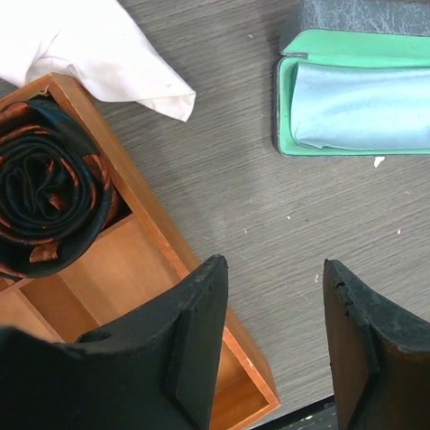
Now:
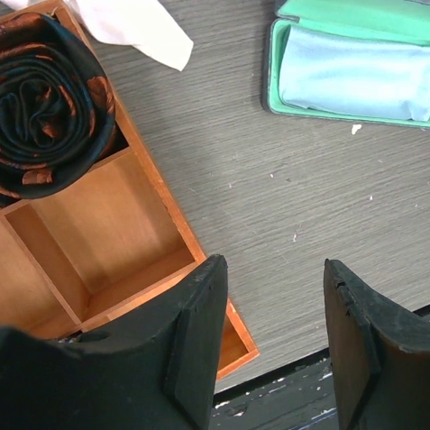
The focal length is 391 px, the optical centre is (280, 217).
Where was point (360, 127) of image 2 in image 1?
[383, 159]
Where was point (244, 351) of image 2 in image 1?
[264, 402]
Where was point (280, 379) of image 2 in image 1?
[309, 417]
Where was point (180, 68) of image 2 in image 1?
[185, 118]
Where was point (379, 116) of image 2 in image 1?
[403, 148]
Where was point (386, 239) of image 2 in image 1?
[417, 273]
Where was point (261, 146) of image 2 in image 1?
[276, 188]
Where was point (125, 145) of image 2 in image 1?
[129, 212]
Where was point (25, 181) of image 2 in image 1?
[32, 259]
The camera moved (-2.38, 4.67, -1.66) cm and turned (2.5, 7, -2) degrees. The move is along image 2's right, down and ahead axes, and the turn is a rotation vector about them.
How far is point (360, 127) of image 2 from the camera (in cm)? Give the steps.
In image 1: (383, 159)
Lens distortion: small
With the camera's turn undone = (383, 159) rotated by (-2.5, -7, 2) degrees = (334, 180)
Shift in y = 180 - 127 = 53 px
Pixels from centre = 180 - 217 = -37 px
Depth = (focal length × move down - pixels from centre × move ahead) / shift = (391 × 4.67 - (-37) × (-1.66)) / 53 = (1825.97 - 61.42) / 53 = 1764.55 / 53 = 33.3 cm
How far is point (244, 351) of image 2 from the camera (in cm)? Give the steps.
In image 1: (264, 402)
Lens distortion: small
With the camera's turn undone = (264, 402) rotated by (-2.5, -7, 2) degrees = (208, 425)
Shift in y = 425 - 351 = 74 px
Pixels from centre = 425 - 217 = 208 px
Depth = (focal length × move down - pixels from centre × move ahead) / shift = (391 × 4.67 - 208 × (-1.66)) / 74 = (1825.97 - (-345.28)) / 74 = 2171.25 / 74 = 29.3 cm
